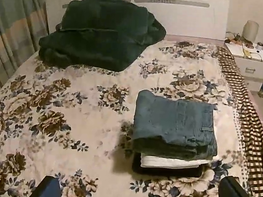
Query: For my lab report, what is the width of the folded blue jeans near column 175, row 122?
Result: 28.3 cm
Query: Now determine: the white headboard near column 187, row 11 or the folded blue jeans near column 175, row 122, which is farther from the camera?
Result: the white headboard
